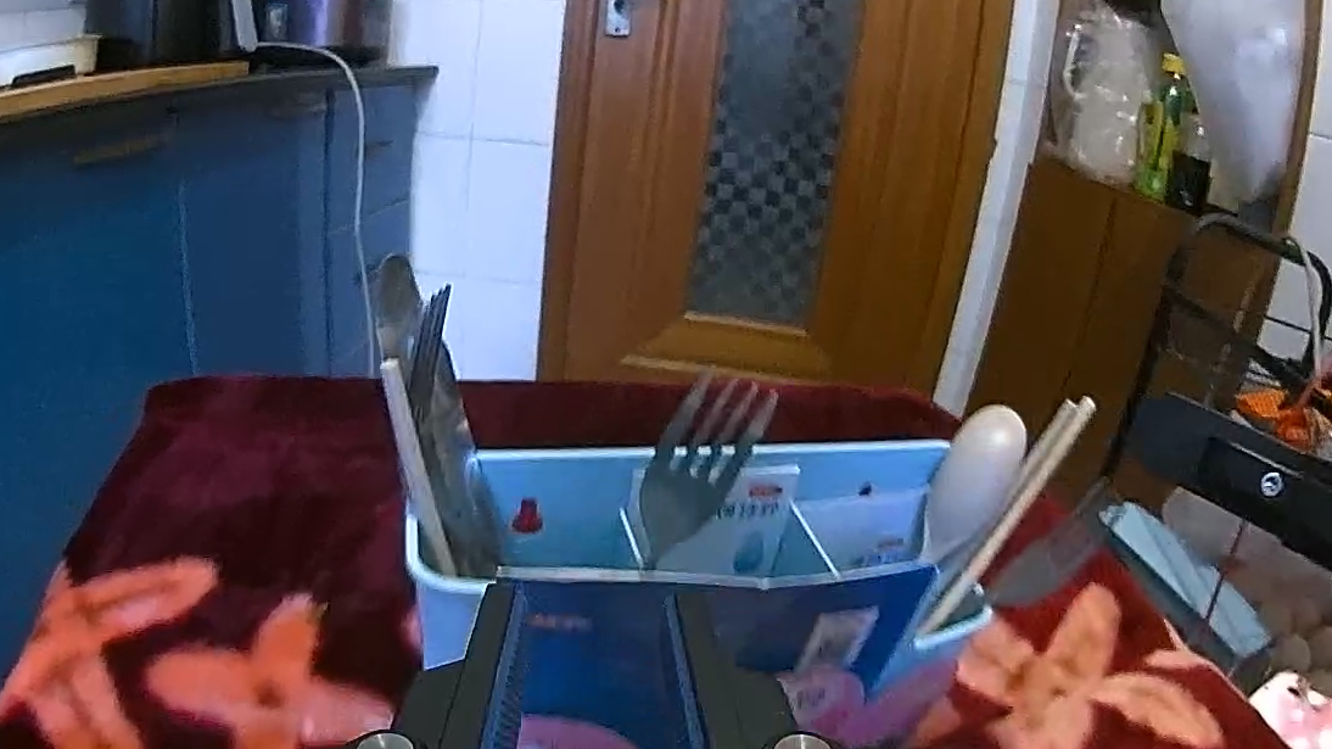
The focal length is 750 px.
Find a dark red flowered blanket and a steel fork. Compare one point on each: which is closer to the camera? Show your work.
Dark red flowered blanket: at (216, 541), depth ≈ 32.7 cm
Steel fork: at (697, 462), depth ≈ 20.2 cm
Depths: 20.2 < 32.7
Closer: steel fork
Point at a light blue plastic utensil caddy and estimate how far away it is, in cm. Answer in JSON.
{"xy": [447, 603], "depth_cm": 17.8}
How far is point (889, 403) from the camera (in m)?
0.56
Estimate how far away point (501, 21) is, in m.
1.34
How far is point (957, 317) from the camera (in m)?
1.47
